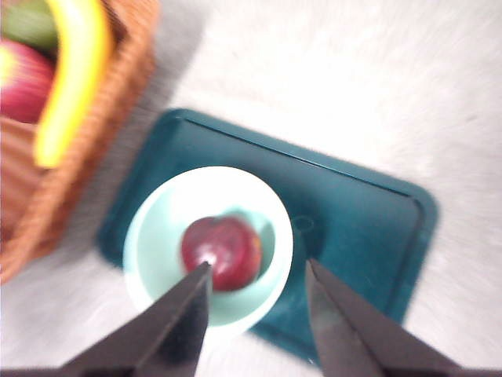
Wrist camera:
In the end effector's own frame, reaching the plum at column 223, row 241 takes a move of 0.9 in to the left, 2.1 in down and 4.4 in forward.
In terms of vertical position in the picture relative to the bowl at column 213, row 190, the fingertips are further down.
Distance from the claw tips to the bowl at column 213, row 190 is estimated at 6.7 in.
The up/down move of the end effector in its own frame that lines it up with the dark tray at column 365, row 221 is 2.3 in down.
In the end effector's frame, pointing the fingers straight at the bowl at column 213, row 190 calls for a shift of 1.4 in to the left and 1.3 in down.
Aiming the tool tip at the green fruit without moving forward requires 8.5 in to the left and 3.7 in up.
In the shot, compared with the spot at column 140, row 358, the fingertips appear higher.
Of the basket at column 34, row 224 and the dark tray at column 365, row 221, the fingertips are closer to the dark tray.
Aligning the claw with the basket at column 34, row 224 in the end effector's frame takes 6.8 in to the left and 2.1 in down.
